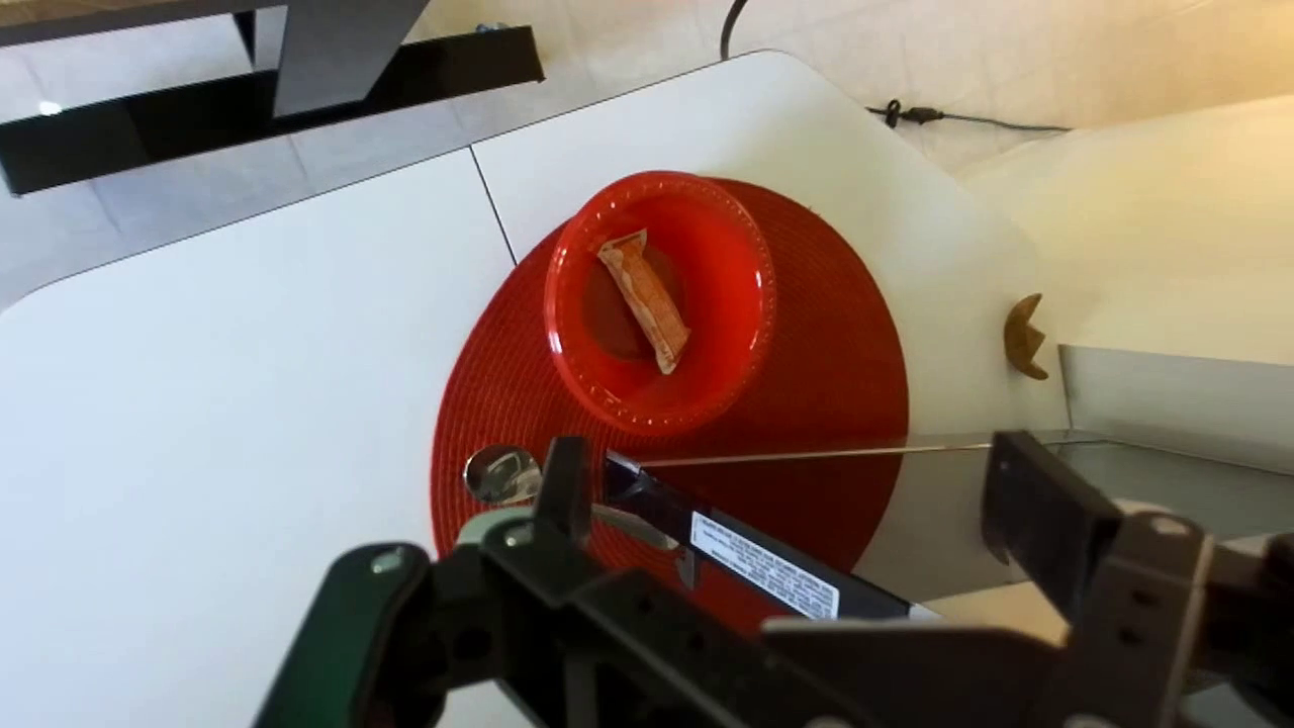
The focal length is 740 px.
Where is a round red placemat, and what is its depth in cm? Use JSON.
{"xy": [824, 400], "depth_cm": 54.2}
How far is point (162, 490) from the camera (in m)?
0.356
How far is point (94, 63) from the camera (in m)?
0.836
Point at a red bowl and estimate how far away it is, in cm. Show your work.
Position in the image: (712, 261)
Endpoints: (652, 435), (667, 172)
Size in pixels = sqrt((667 - 652)^2 + (435 - 172)^2) = 263 px
Real size ≈ 14.9 cm
Distance = focal length * real size / size in pixels = 740 * 14.9 / 263 = 41.9 cm
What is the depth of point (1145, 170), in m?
1.081
